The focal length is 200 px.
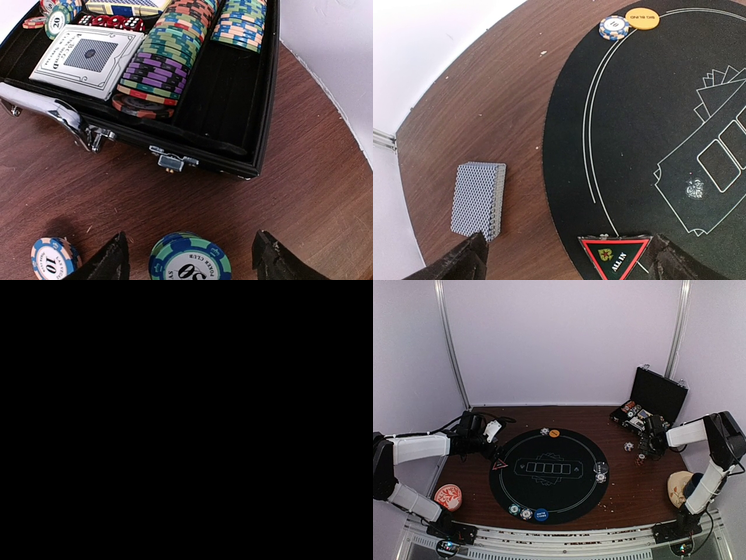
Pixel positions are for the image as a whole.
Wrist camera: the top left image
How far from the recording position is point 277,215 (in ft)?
0.388

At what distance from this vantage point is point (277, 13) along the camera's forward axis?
0.139 meters

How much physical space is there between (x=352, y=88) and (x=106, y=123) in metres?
0.247

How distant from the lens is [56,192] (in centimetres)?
12.4

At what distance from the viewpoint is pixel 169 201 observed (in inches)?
4.85

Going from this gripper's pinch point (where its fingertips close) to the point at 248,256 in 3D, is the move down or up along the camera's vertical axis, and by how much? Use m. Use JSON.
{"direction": "down", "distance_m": 0.023}

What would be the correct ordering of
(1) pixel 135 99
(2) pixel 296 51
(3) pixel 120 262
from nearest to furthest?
(3) pixel 120 262, (1) pixel 135 99, (2) pixel 296 51

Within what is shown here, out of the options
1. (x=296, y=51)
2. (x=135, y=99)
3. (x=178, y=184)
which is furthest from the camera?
(x=296, y=51)

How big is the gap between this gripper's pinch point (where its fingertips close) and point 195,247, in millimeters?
6

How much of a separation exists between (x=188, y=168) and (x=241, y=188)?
0.125 feet

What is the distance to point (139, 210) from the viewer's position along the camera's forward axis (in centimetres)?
12.1

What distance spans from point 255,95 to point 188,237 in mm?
94

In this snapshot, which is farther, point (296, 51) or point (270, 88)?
point (296, 51)

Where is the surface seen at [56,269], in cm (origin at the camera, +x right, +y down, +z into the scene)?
(-8.8, 8.6, 9.0)

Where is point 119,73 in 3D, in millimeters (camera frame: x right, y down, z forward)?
(-48, -45, 127)

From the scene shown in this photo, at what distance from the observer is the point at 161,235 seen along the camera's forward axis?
0.379 feet

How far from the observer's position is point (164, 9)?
0.500 ft

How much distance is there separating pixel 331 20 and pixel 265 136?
0.176 m

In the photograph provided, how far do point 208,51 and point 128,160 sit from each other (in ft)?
0.350

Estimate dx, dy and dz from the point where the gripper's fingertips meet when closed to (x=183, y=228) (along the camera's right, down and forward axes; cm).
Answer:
(-0.5, 0.3, 2.5)

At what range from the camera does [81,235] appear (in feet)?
0.375

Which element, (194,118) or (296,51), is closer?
(194,118)

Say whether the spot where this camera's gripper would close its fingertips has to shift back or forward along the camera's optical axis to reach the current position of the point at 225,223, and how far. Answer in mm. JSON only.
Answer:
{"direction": "forward", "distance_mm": 26}

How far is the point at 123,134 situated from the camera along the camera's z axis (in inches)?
4.07

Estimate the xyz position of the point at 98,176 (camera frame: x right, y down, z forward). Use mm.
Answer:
(-64, 26, 129)

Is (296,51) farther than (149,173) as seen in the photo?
Yes

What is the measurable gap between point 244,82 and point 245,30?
0.132 ft
